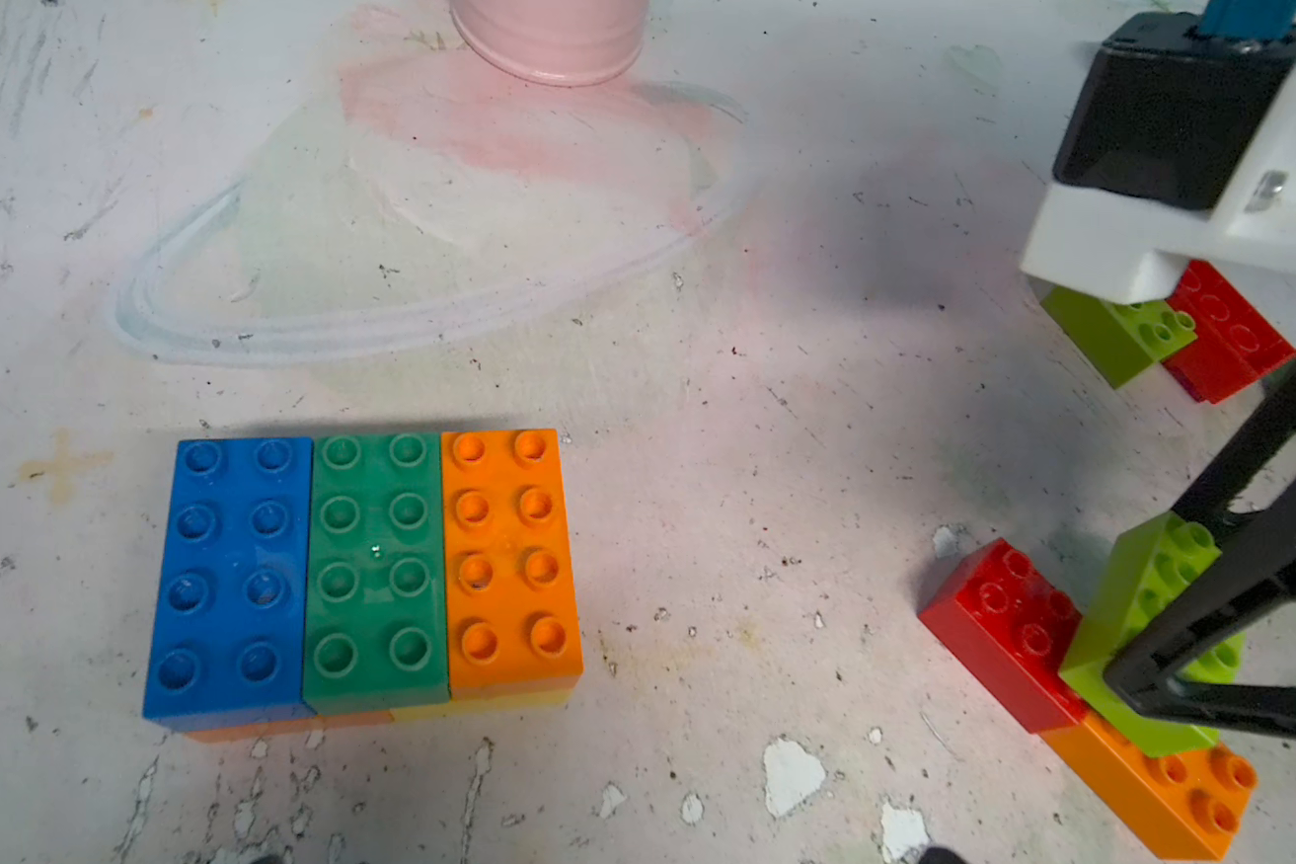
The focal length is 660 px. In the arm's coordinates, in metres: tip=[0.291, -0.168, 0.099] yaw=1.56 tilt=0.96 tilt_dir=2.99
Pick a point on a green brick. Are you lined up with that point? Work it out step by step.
Green brick: pixel (376, 534)
Where the gripper would land if lowered straight down: (534, 854)
Error right in the image ≈ -0.046 m
Error up in the image ≈ 0.067 m
Image right, in the arm's axes = (cos(yaw), sin(yaw)) = (cos(1.56), sin(1.56)) = (0.011, 1.000)
Image up, in the arm's axes = (-sin(yaw), cos(yaw)) = (-1.000, 0.011)
Move = error right × image right + error up × image up = -0.046 × (0.011, 1.000) + 0.067 × (-1.000, 0.011) = (-0.068, -0.045) m
Target = tip + move = (0.291, -0.168) + (-0.068, -0.045) = (0.223, -0.213) m
Distance to move = √((-0.068)² + (-0.045)²) = 0.082 m
Lined up (within 0.02 m)? 0.082 ≥ 0.02, so no
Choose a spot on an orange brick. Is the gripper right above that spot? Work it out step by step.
Orange brick: pixel (1179, 798)
Where the gripper would land if lowered straight down: (534, 854)
Error right in the image ≈ 0.185 m
Error up in the image ≈ 0.013 m
Image right, in the arm's axes = (cos(yaw), sin(yaw)) = (cos(1.56), sin(1.56)) = (0.011, 1.000)
Image up, in the arm's axes = (-sin(yaw), cos(yaw)) = (-1.000, 0.011)
Move = error right × image right + error up × image up = 0.185 × (0.011, 1.000) + 0.013 × (-1.000, 0.011) = (-0.011, 0.185) m
Target = tip + move = (0.291, -0.168) + (-0.011, 0.185) = (0.280, 0.017) m
Distance to move = √((-0.011)² + 0.185²) = 0.185 m
Lined up (within 0.02 m)? 0.185 ≥ 0.02, so no
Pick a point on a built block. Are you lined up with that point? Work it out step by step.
Built block: pixel (231, 608)
Where the gripper would land if lowered straight down: (534, 854)
Error right in the image ≈ -0.076 m
Error up in the image ≈ 0.048 m
Image right, in the arm's axes = (cos(yaw), sin(yaw)) = (cos(1.56), sin(1.56)) = (0.011, 1.000)
Image up, in the arm's axes = (-sin(yaw), cos(yaw)) = (-1.000, 0.011)
Move = error right × image right + error up × image up = -0.076 × (0.011, 1.000) + 0.048 × (-1.000, 0.011) = (-0.049, -0.075) m
Target = tip + move = (0.291, -0.168) + (-0.049, -0.075) = (0.242, -0.243) m
Distance to move = √((-0.049)² + (-0.075)²) = 0.090 m
Lined up (within 0.02 m)? 0.090 ≥ 0.02, so no
